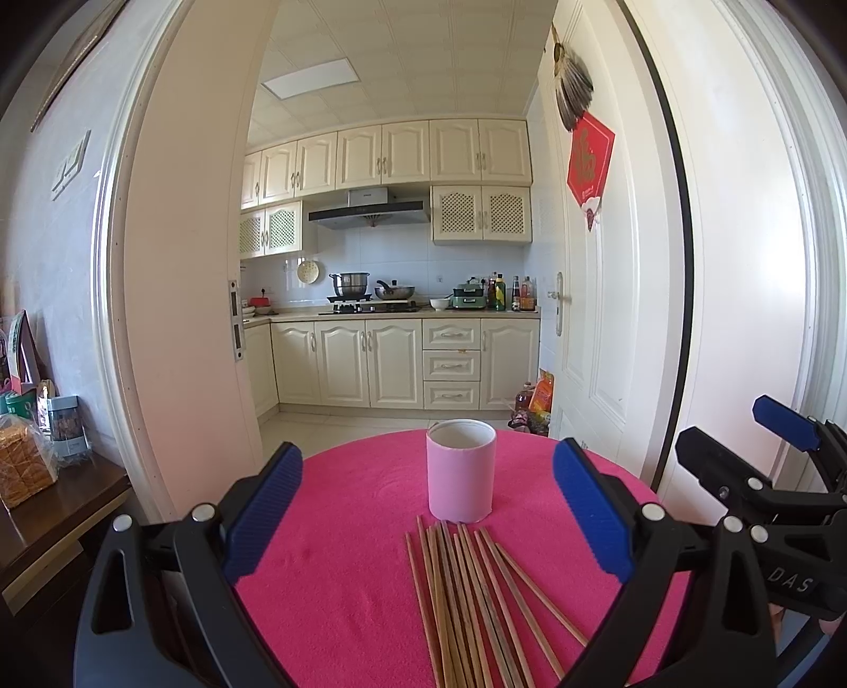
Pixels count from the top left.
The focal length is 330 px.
<question>Can the camera see the white door right now? Reply YES or NO.</question>
<answer>YES</answer>
<question>Find a pink cylindrical cup and give the pixel.</question>
<answer>[460, 470]</answer>
<question>Locate the round pink table and estimate the distance from the camera (millimeters).</question>
<answer>[339, 571], 272 mm</answer>
